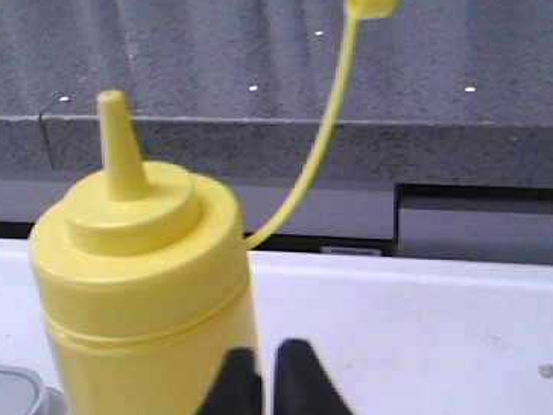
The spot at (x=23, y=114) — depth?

Approximately 18.9in.

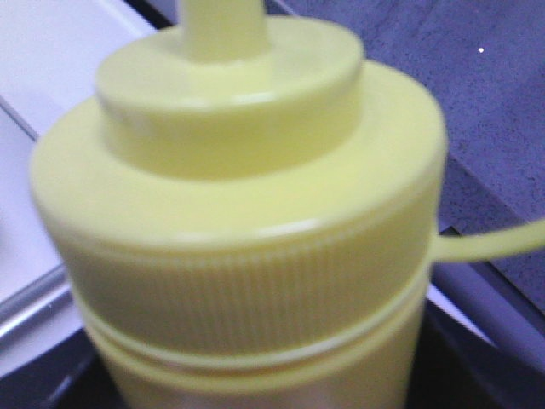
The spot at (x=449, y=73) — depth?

Approximately 12.3in.

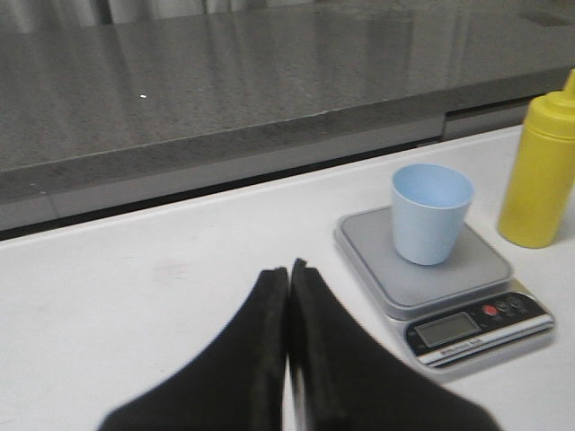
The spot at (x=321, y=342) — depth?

Approximately 3.2in.

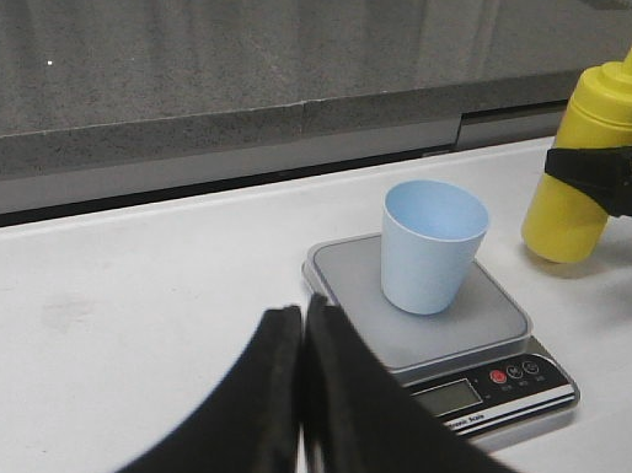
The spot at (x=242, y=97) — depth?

Approximately 23.6in.

